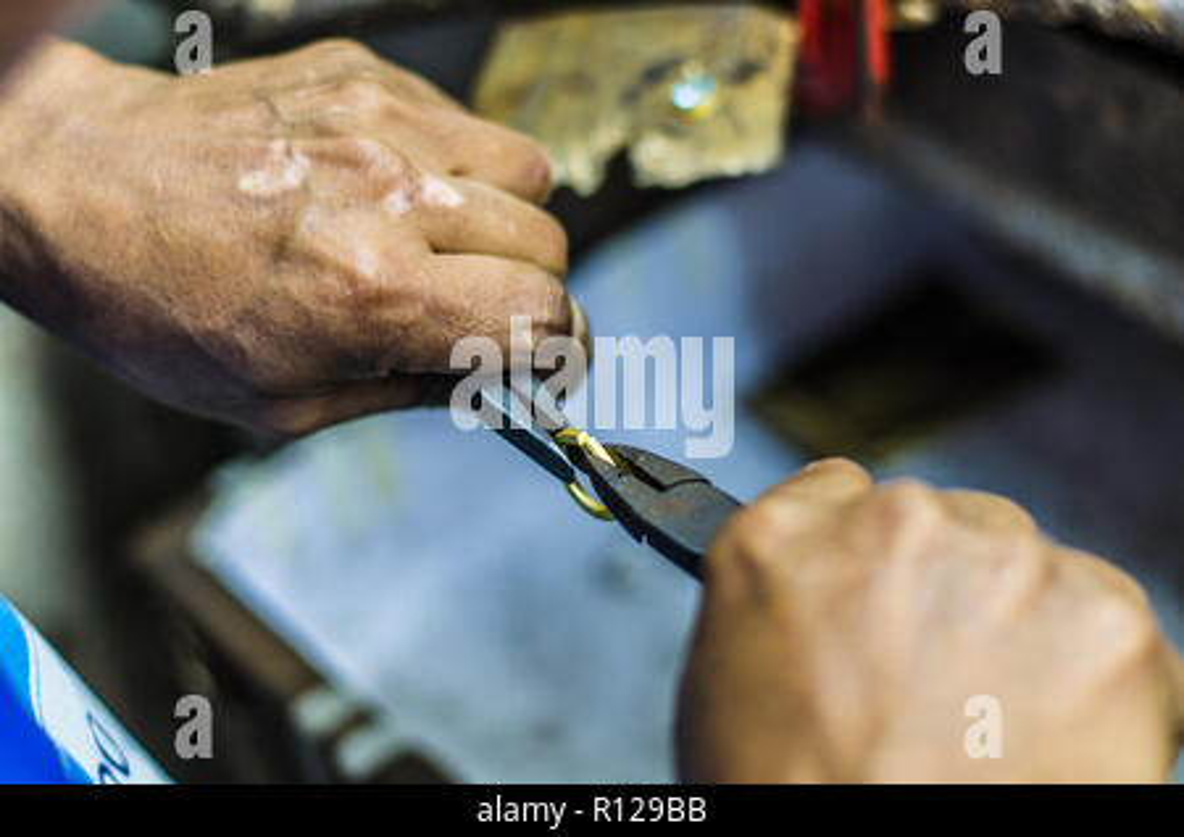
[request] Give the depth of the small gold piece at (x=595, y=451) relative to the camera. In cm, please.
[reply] 44 cm
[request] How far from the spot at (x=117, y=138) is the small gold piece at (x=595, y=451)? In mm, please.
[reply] 142 mm
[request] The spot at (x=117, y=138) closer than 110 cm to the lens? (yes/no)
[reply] Yes
